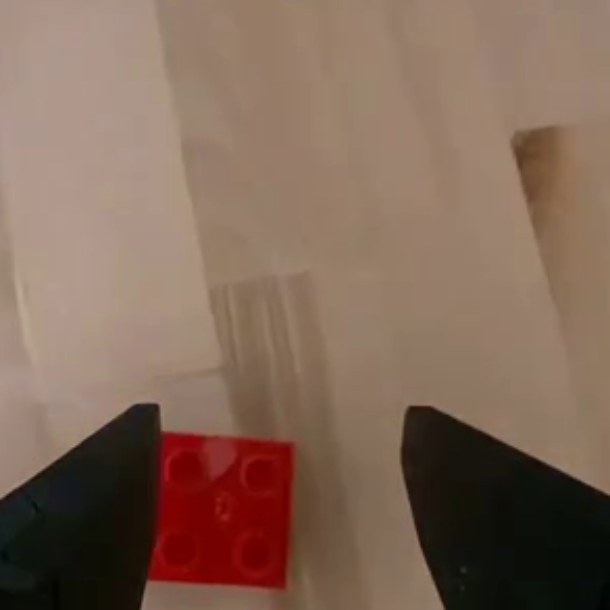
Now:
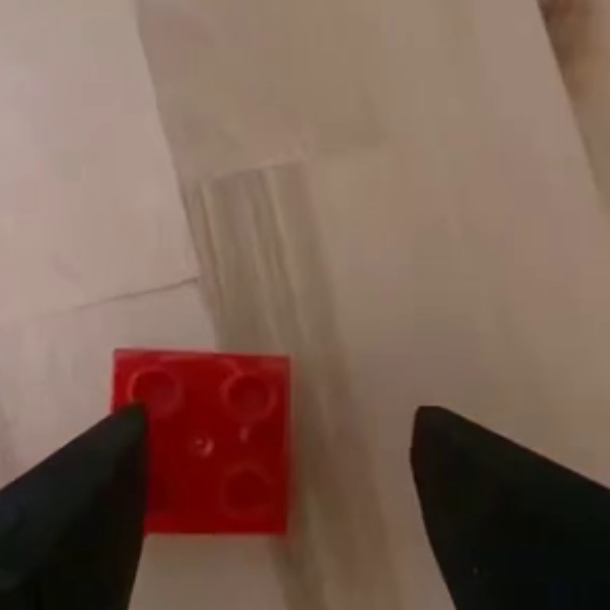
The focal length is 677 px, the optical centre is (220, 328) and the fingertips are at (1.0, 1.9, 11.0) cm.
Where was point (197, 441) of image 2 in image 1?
[217, 509]
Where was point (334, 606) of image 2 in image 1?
out of view
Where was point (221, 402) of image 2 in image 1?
[239, 480]
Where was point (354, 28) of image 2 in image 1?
[358, 160]
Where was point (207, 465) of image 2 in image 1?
[224, 529]
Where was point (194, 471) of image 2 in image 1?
[214, 534]
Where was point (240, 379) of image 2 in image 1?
[254, 462]
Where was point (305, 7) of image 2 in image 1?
[318, 141]
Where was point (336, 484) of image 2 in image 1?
[325, 549]
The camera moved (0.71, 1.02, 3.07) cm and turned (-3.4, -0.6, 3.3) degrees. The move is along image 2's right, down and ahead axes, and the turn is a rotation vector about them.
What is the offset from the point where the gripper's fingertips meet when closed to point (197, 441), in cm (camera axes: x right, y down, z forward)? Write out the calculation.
Match in image 1: (217, 509)
Lens distortion: small
Without the rotation = (217, 509) rotated by (3.4, 0.6, -3.3) degrees = (233, 466)
Parallax in x = 233 - 197 = 36 px
Pixels from centre = 233 - 220 = 13 px
Depth = (focal length · move right - pixels from centre · move ahead) / parallax = (677 · 0.71 - 13 · 3.07) / 36 = (480.67 - 39.91) / 36 = 440.76 / 36 = 12.2 cm
Right of the camera = (x - centre x) · depth / focal length = (197 - 220) · 12.2 / 677 = -0.4 cm
Down from the camera = (y - centre y) · depth / focal length = (441 - 328) · 12.2 / 677 = 2.0 cm
From the fingertips = (right, down, depth) - fingertips = (-0.4, 2.0, 12.2) - (1.0, 1.9, 11.0) = (-1.4, 0.1, 1.2) cm
Between the fingers? maybe
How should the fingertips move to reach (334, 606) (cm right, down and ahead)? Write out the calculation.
Match in image 1: out of view, so can't triangulate
Depth ≈ 14.1 cm
Right of the camera = (x - centre x) · depth / focal length = (334 - 220) · 14.1 / 677 = 2.4 cm
Down from the camera = (y - centre y) · depth / focal length = (606 - 328) · 14.1 / 677 = 5.8 cm
From the fingertips = (right, down, depth) - fingertips = (2.4, 5.8, 14.1) - (1.0, 1.9, 11.0) = (1.4, 3.9, 3.1) cm
Between the fingers? no
